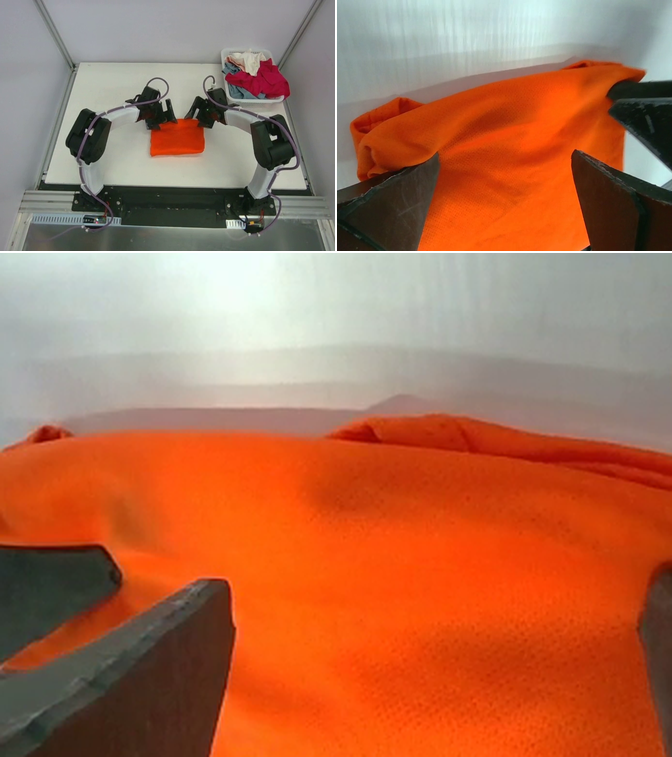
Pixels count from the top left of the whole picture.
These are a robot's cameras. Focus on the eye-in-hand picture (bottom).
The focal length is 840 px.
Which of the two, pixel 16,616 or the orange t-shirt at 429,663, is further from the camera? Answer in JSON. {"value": "pixel 16,616"}
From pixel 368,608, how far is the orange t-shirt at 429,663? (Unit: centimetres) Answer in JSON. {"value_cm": 1.8}
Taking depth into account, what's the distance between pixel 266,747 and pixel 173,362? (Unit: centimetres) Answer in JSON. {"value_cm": 10.2}
